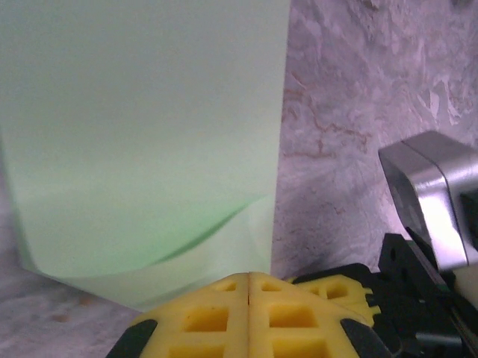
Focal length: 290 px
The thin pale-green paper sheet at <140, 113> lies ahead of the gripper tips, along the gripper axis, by 0.9 inches.
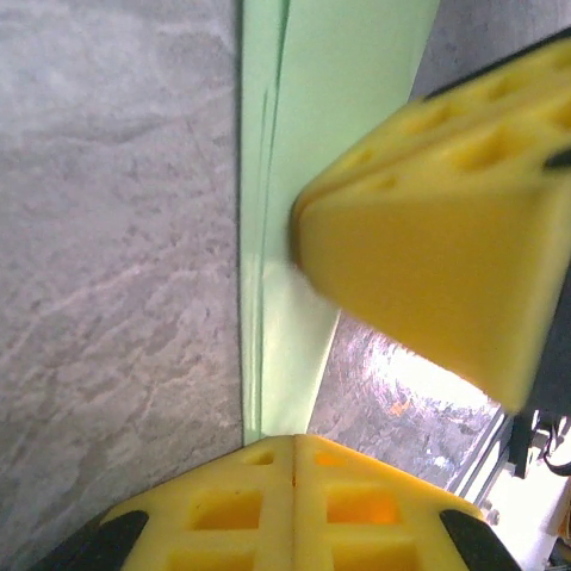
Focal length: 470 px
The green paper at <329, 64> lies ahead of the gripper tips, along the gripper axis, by 0.6 inches.
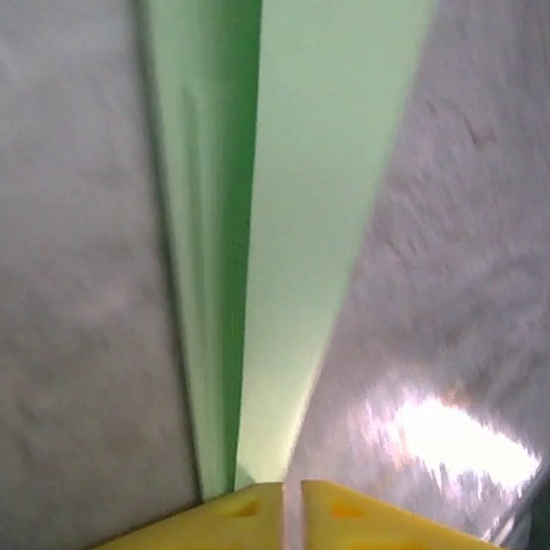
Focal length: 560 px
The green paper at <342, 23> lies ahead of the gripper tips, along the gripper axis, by 0.6 inches.
